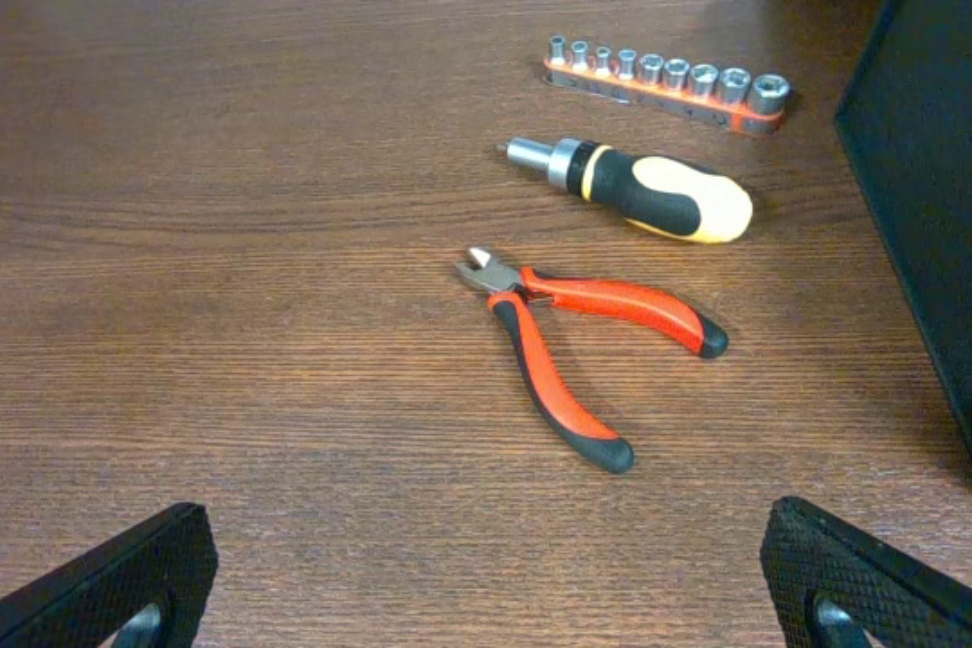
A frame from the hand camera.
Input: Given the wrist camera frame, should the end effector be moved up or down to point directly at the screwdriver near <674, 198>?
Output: up
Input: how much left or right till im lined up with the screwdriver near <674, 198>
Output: 0.071 metres right
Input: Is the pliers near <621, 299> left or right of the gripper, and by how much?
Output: 0.050 metres right
